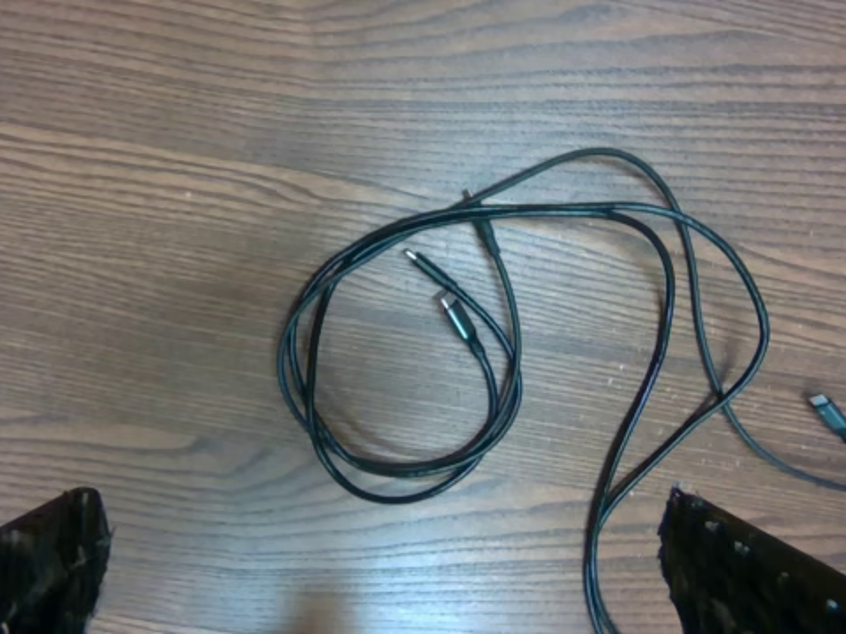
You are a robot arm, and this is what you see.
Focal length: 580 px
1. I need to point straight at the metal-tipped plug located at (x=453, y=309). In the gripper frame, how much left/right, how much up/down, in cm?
Move the gripper 3.6 cm to the right and 7.0 cm down.
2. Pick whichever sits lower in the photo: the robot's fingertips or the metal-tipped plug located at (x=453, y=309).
The robot's fingertips are lower in the photo.
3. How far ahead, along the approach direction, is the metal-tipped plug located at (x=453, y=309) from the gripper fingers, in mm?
Approximately 230 mm.
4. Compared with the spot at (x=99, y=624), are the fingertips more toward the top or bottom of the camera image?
The fingertips are nearer the top of the camera image than the spot at (x=99, y=624).
